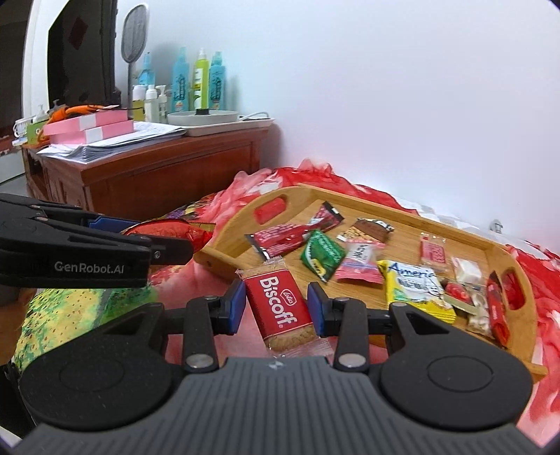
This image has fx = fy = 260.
(1) Between the surface at column 341, row 101 and the surface at column 289, row 188, how far is it?
a. 18.6 centimeters
b. 34.9 centimeters
Solution: b
(2) Please tell me whether the surface at column 289, row 188 or the surface at column 436, row 126 is farther from the camera.
a. the surface at column 289, row 188
b. the surface at column 436, row 126
Solution: b
(3) distance the surface at column 387, row 197 and the surface at column 99, row 204
a. 90.9 centimeters
b. 54.1 centimeters
Solution: b
(4) What is the depth separation between the surface at column 437, row 420 and the surface at column 341, row 101, the farther of the two?
a. 56.2 centimeters
b. 91.4 centimeters
Solution: a
(5) More than 60 centimeters between the camera and the surface at column 99, row 204?
a. Yes
b. No
Solution: b
